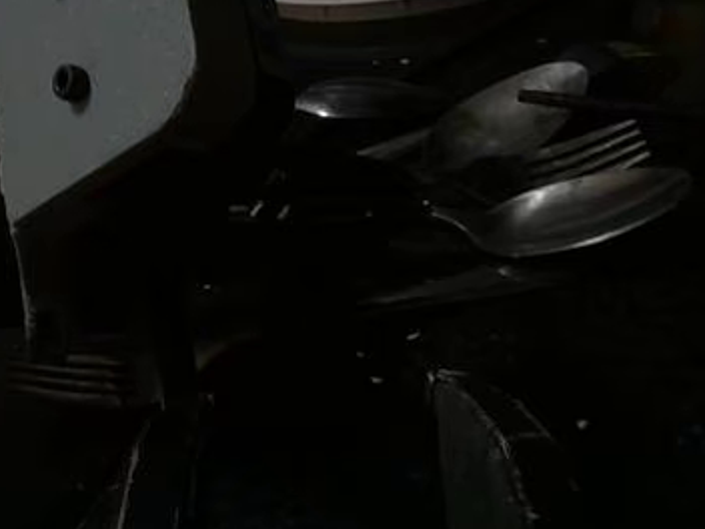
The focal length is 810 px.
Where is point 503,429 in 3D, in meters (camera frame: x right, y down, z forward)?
(0.016, 0.018, 0.089)

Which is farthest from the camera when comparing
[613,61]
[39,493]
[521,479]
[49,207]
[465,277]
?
[613,61]

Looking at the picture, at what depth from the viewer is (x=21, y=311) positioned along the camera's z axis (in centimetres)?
18.5

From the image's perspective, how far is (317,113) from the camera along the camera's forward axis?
34.4 cm

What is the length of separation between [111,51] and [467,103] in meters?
0.22

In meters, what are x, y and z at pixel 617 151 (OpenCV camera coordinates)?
(0.086, -0.037, 0.278)

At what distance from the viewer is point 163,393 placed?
0.19 meters

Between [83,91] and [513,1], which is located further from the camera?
[513,1]

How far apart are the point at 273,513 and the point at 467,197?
0.437 feet

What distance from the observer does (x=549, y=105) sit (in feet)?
0.98

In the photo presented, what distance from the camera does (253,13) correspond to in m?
0.13

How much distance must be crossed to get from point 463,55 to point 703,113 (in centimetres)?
13.4

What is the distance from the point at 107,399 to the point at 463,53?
26.2 centimetres

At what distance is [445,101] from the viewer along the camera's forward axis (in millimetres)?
342

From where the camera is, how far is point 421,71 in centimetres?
38.9

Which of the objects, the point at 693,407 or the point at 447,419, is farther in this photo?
the point at 693,407

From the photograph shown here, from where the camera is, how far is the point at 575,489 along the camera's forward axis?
82 millimetres

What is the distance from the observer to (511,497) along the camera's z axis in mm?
80

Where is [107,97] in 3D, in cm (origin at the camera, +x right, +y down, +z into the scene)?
(-3.7, -2.6, 12.1)

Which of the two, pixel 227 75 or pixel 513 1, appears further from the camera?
pixel 513 1

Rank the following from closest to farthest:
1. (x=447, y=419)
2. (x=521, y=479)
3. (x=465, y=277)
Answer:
(x=521, y=479)
(x=447, y=419)
(x=465, y=277)

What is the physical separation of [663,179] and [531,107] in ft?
0.24

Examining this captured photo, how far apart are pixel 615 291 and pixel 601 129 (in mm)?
91
